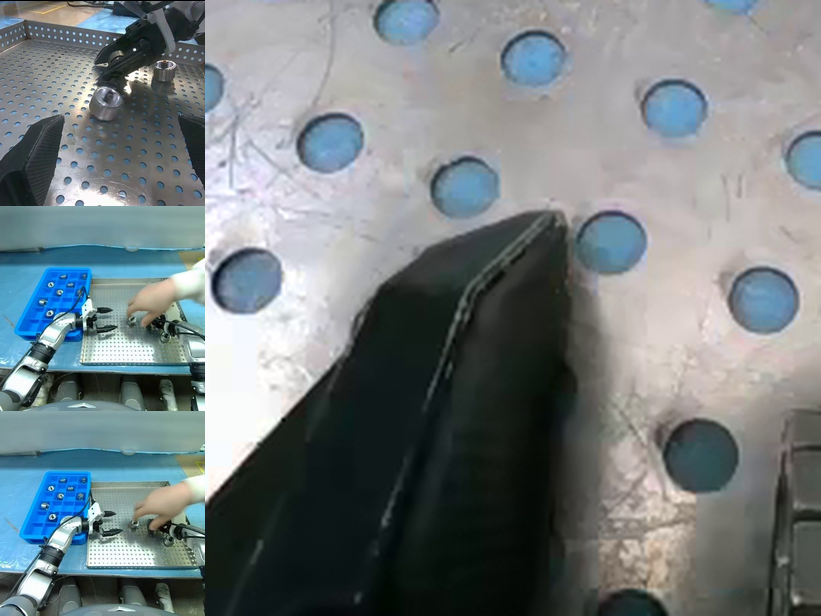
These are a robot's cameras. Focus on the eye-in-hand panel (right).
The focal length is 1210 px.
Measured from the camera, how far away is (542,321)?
100 millimetres

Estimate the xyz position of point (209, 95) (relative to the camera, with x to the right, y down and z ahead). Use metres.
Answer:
(-0.029, -0.021, 0.122)

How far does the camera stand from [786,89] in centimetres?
11.4

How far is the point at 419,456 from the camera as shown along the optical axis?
7.2 centimetres

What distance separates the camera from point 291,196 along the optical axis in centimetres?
11.7

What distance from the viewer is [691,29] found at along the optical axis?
11.8 centimetres

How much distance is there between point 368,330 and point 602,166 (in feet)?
0.127

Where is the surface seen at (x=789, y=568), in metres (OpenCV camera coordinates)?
(0.018, 0.017, 0.077)

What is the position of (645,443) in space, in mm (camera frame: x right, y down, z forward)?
(12, 12, 105)

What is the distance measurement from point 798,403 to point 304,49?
0.194 feet

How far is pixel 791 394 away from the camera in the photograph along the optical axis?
0.343 ft

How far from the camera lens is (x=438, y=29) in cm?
12.1

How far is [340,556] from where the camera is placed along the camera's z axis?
6.7cm

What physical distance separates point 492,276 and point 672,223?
27 mm

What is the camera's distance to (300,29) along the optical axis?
12.3 centimetres

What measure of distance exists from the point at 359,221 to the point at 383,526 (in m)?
0.051

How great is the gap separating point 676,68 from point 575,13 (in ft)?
0.039

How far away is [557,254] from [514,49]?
0.026 metres
